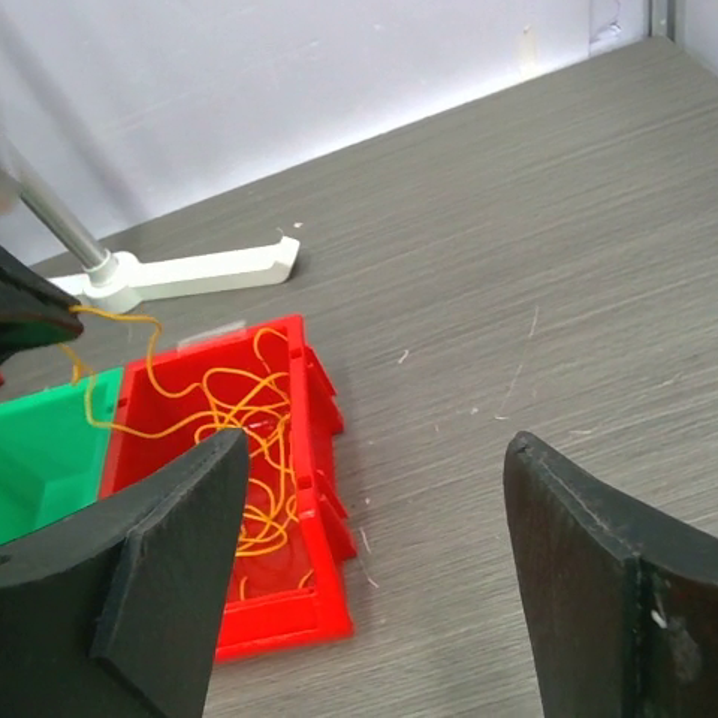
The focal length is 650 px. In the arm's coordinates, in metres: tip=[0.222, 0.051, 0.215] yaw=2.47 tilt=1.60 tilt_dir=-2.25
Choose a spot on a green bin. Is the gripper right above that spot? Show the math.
Green bin: pixel (20, 477)
Where the gripper would land: (510, 693)
Offset right in the image ≈ -0.315 m
Offset up in the image ≈ 0.155 m
Image right, in the arm's axes = (cos(yaw), sin(yaw)) = (cos(2.47), sin(2.47)) = (-0.783, 0.622)
Image up, in the arm's axes = (-sin(yaw), cos(yaw)) = (-0.622, -0.783)
Move = offset right × image right + offset up × image up = -0.315 × (-0.783, 0.622) + 0.155 × (-0.622, -0.783) = (0.150, -0.317) m
Target = tip + move = (0.222, 0.051) + (0.150, -0.317) = (0.372, -0.266) m
Length of the move = √(0.150² + (-0.317)²) = 0.351 m
Lined up (within 0.02 m)? 0.351 ≥ 0.02, so no
